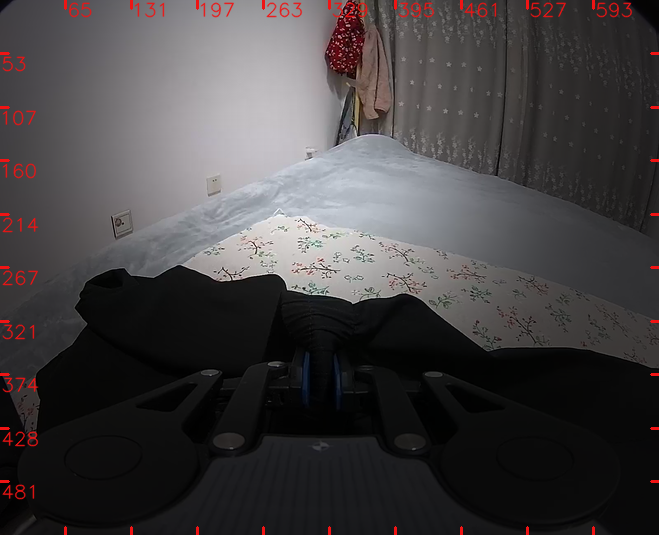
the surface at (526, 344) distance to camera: 12 in
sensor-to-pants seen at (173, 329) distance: 9 in
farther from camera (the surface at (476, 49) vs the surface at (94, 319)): the surface at (476, 49)
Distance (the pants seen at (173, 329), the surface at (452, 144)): 80 in
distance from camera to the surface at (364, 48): 61 in
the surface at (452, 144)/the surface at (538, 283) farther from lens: the surface at (452, 144)
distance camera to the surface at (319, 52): 61 in
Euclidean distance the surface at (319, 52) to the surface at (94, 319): 80 in
